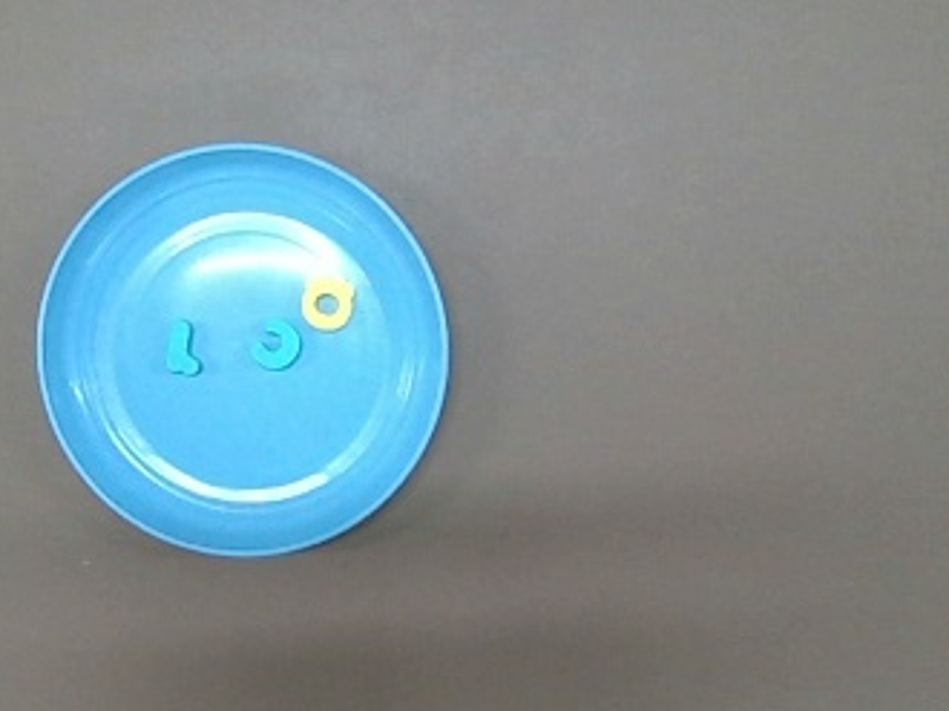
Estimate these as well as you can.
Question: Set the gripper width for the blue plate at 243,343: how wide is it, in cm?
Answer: Maybe 19.7 cm.

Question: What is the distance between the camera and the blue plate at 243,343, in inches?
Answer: Its depth is about 21.7 in.

